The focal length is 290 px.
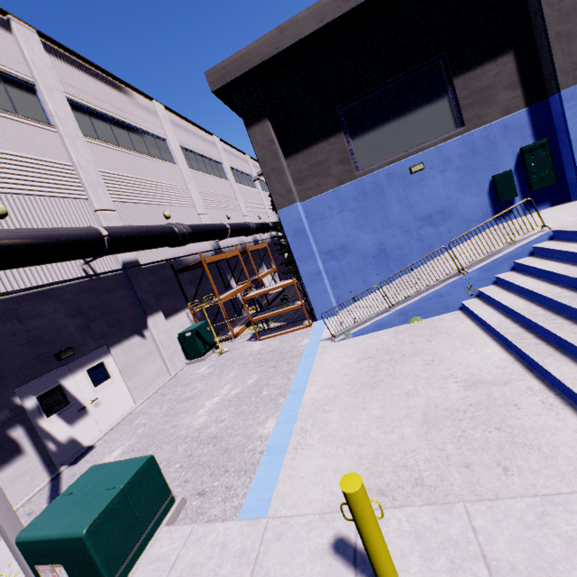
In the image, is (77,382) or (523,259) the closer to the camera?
(523,259)

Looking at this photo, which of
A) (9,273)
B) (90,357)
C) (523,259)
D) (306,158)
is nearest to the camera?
(523,259)

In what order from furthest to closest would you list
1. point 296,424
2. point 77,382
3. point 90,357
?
point 90,357
point 77,382
point 296,424

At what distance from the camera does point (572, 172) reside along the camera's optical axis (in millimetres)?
9695

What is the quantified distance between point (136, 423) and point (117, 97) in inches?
637

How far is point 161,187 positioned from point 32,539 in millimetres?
15980

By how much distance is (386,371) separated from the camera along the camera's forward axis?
671 centimetres

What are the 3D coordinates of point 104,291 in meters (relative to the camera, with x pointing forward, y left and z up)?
(10.98, 7.02, -0.12)

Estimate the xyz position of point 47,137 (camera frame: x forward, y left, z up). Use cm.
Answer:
(1077, 900, 564)

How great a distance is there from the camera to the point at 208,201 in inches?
840

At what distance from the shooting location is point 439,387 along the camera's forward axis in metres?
5.51

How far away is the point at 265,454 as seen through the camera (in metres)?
5.46

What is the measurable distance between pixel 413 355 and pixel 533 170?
27.8 ft

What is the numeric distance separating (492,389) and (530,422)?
902 millimetres

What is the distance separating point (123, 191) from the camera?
1359 centimetres

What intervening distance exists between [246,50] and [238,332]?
12.2 m

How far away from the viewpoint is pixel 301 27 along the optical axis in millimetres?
9930

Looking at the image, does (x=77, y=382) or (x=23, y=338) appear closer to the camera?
(x=23, y=338)

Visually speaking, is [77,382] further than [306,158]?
No

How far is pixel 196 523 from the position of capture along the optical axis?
438cm

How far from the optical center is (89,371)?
967 cm

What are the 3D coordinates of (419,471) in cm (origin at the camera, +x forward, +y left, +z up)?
(397, -180, -252)

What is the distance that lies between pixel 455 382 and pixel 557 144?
395 inches
